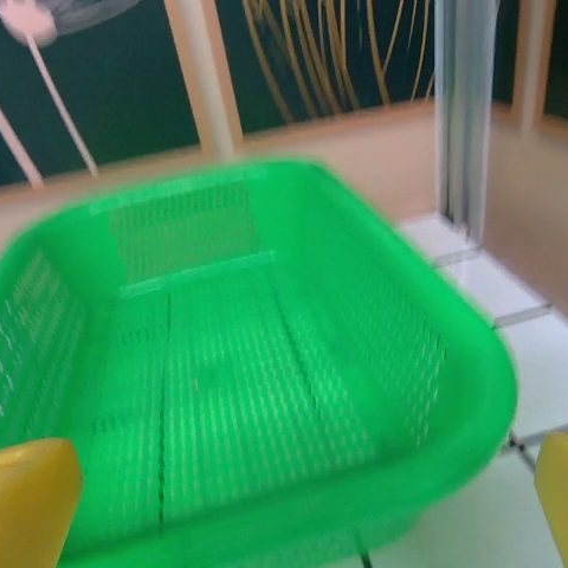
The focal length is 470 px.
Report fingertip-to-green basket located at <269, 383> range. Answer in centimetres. My estimate: 23 cm.
